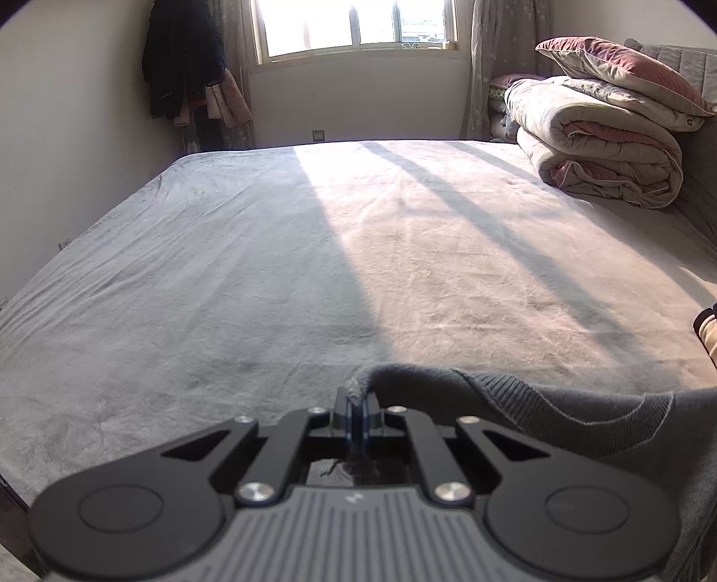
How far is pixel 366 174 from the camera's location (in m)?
0.83

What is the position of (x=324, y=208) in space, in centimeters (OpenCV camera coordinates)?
(-6.1, -22.1, 67.0)

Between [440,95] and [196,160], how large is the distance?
1.58 metres

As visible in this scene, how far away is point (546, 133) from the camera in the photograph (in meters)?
0.67

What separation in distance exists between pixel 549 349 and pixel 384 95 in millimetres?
2136

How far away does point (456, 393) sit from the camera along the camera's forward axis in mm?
154

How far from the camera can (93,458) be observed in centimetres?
25.3

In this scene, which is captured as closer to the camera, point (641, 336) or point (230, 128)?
point (641, 336)

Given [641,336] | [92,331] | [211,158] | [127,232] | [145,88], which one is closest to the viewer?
[641,336]

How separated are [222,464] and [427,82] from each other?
92.71 inches

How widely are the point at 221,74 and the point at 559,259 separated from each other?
6.985 ft

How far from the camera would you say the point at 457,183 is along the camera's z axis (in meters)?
0.74

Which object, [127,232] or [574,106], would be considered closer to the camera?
[574,106]

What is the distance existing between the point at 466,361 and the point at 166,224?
0.75 metres

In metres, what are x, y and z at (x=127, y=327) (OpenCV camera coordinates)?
(-0.339, 0.019, 0.420)

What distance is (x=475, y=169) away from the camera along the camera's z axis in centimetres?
84.5

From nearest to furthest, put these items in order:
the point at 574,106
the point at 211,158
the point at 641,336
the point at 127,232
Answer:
the point at 641,336, the point at 574,106, the point at 127,232, the point at 211,158

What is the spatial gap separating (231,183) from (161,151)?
145.6 centimetres

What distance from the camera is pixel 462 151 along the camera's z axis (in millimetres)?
1007

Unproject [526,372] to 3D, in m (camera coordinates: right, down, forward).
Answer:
(0.182, 0.061, 0.315)

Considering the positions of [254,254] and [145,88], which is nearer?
[254,254]

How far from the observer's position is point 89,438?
0.27 metres

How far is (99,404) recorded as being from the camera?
31.1 centimetres
